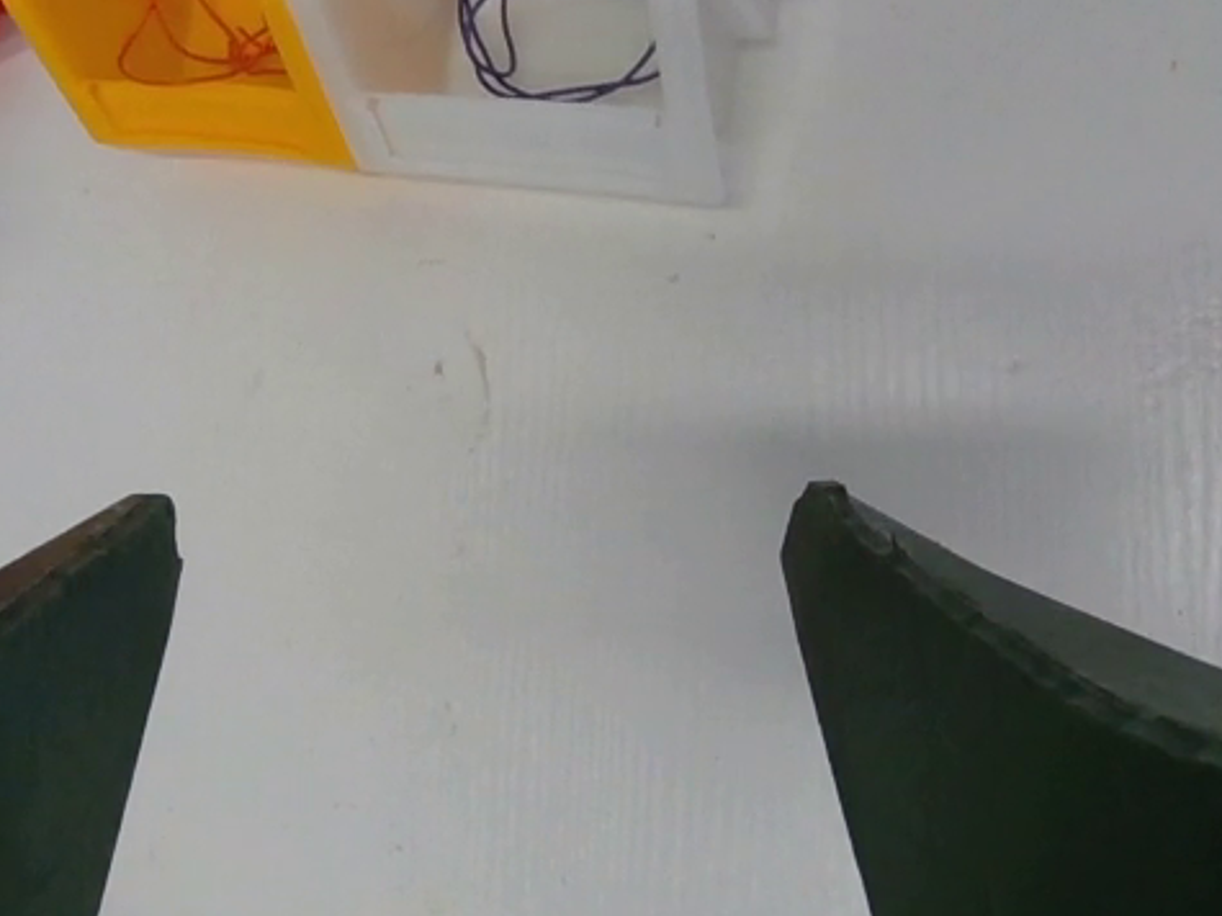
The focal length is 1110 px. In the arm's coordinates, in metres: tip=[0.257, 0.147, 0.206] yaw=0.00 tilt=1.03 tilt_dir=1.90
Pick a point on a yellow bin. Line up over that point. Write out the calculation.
Yellow bin: pixel (114, 19)
Spot straight below the gripper: (792, 460)
Gap right in the image ≈ -0.231 m
Gap up in the image ≈ 0.158 m
Image right, in the arm's axes = (cos(yaw), sin(yaw)) = (cos(0.00), sin(0.00)) = (1.000, 0.000)
Image up, in the arm's axes = (-sin(yaw), cos(yaw)) = (0.000, 1.000)
Move = gap right × image right + gap up × image up = -0.231 × (1.000, 0.000) + 0.158 × (0.000, 1.000) = (-0.231, 0.158) m
Goal = tip + move = (0.257, 0.147) + (-0.231, 0.158) = (0.026, 0.305) m
Distance to move = √((-0.231)² + 0.158²) = 0.280 m
Lined up to begin with (within 0.02 m)? 0.280 ≥ 0.02, so no
